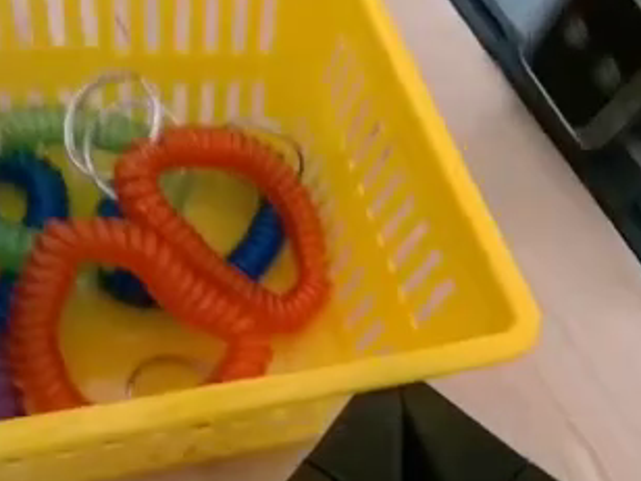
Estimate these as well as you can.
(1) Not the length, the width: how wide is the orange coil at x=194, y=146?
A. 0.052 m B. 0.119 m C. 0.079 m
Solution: A.
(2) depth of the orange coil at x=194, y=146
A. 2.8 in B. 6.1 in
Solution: B.
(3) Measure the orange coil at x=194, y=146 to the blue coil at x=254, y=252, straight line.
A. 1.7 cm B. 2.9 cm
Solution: B.
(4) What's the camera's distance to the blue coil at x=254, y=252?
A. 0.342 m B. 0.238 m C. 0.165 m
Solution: C.
